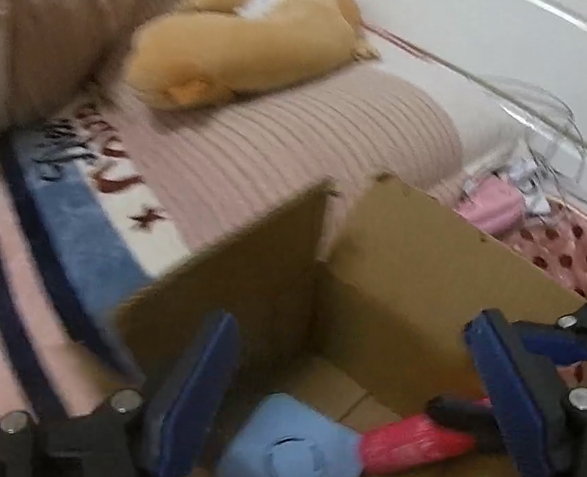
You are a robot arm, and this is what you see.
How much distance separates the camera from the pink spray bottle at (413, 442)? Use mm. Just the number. 222
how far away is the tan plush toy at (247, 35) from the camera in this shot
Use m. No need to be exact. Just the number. 0.42
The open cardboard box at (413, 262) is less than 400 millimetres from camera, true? yes
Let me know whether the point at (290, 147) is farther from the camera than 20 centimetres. yes
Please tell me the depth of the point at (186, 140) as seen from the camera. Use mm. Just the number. 428
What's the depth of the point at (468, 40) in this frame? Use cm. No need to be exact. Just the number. 53
